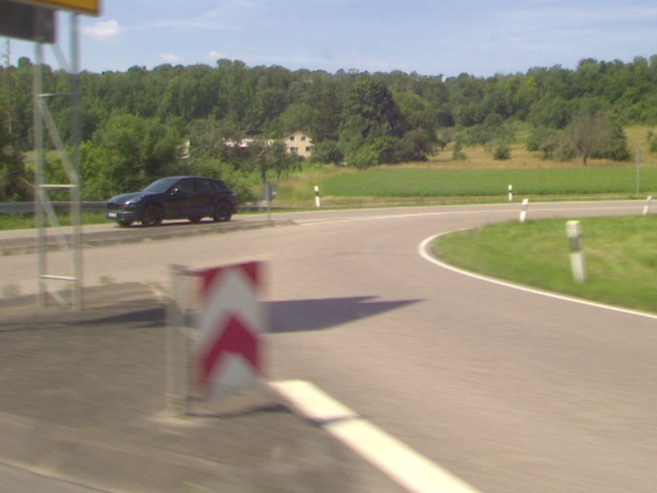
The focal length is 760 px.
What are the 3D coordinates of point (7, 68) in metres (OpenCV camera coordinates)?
(-15.33, -8.24, 37.52)

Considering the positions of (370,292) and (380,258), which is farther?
(380,258)

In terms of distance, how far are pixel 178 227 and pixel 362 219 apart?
8.89 m

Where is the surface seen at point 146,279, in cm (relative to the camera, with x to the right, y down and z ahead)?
(-292, 49, 1279)

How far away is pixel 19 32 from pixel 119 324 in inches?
126

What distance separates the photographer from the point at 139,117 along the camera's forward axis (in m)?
46.9

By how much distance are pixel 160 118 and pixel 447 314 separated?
40772 millimetres

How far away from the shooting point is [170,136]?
45.9m

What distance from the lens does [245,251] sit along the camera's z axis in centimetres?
1766

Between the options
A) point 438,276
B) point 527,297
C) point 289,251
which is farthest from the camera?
point 289,251

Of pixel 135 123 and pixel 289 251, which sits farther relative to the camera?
pixel 135 123

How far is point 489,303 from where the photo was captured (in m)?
10.2

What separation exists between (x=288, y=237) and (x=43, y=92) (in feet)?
42.3

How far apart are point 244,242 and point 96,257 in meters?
4.64

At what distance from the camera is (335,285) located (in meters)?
12.1

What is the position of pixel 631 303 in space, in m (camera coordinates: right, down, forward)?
(4.02, 0.73, 9.90)

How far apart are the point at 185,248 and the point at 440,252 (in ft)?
19.6

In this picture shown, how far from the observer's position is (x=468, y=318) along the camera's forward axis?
353 inches

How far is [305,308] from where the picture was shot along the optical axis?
32.1 ft

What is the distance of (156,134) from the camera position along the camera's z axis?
157ft

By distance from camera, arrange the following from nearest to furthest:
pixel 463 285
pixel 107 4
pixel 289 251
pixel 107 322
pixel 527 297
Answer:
pixel 107 322 → pixel 107 4 → pixel 527 297 → pixel 463 285 → pixel 289 251

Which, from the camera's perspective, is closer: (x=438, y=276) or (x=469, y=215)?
(x=438, y=276)

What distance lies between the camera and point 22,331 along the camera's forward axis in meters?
7.43
